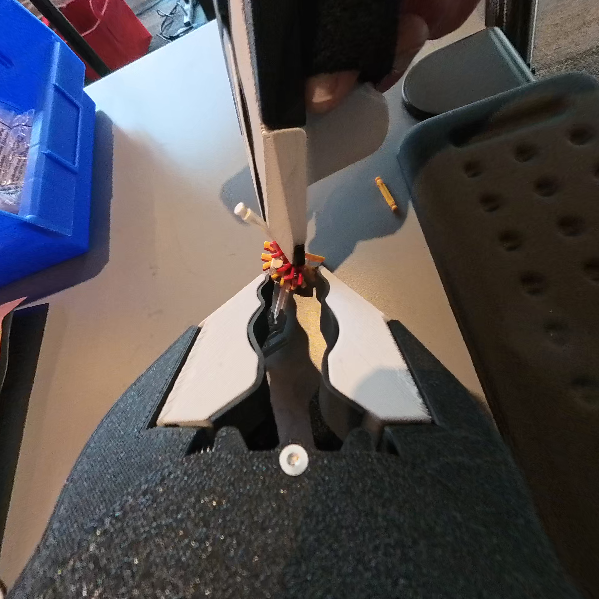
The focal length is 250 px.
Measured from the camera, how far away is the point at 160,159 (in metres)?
0.23

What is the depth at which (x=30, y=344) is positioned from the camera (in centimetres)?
21.0

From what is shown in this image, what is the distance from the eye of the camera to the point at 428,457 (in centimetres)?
5.5

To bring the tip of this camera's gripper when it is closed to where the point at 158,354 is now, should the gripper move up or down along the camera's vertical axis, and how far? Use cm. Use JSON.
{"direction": "down", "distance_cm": 5.4}

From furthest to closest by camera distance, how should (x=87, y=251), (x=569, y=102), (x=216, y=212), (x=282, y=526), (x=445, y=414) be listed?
(x=87, y=251) → (x=216, y=212) → (x=569, y=102) → (x=445, y=414) → (x=282, y=526)

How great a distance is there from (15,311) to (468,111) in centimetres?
37.7

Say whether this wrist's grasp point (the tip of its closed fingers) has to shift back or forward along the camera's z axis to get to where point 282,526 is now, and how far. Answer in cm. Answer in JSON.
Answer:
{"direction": "back", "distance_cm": 10.9}

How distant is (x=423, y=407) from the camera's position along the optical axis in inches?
2.56

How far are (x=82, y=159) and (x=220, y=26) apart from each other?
192mm

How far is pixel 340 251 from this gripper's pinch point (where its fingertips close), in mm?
30

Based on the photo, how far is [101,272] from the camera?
0.21m

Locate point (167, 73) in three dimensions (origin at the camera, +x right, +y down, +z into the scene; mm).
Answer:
(-135, -232, 258)

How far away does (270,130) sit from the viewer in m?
0.09

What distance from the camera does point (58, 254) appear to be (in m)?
0.21

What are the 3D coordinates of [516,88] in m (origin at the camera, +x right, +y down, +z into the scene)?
(0.117, -0.114, 0.136)

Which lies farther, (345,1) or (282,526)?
(345,1)

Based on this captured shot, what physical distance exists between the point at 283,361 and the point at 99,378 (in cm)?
14.0

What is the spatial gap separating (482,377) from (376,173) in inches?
5.25

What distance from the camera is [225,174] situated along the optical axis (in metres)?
0.20

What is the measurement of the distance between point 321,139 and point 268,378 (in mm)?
126

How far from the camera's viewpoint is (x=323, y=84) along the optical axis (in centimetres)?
8.2

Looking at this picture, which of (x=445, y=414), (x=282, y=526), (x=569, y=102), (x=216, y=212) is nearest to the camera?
(x=282, y=526)

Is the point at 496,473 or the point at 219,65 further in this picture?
the point at 219,65

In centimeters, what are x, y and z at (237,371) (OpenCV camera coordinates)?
(-1.9, 2.2, 7.5)

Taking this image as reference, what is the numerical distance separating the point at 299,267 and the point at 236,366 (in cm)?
7.7

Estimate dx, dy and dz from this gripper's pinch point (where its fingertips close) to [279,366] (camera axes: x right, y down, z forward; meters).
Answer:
(-0.012, 0.056, -0.001)
